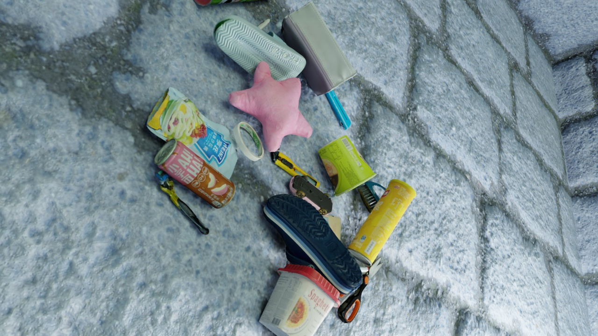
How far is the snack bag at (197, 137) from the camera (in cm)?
80.9
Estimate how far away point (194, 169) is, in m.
0.736
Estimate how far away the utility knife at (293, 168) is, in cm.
97.8
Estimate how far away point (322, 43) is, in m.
0.988
